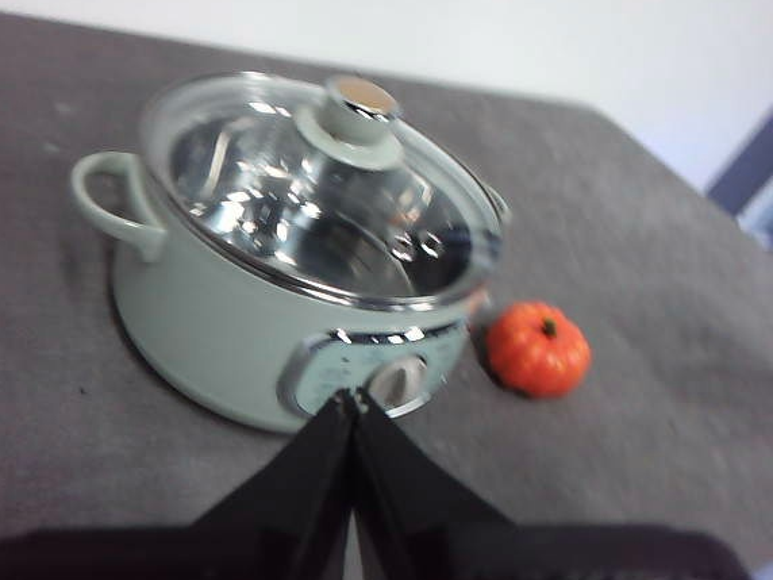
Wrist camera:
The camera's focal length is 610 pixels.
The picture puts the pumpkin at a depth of 48.5 cm.
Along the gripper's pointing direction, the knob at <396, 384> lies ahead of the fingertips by 19.4 cm.
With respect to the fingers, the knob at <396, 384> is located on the right.
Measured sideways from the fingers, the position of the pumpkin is 15.0 cm right.
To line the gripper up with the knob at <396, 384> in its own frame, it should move 2.6 cm right and 10.5 cm down.
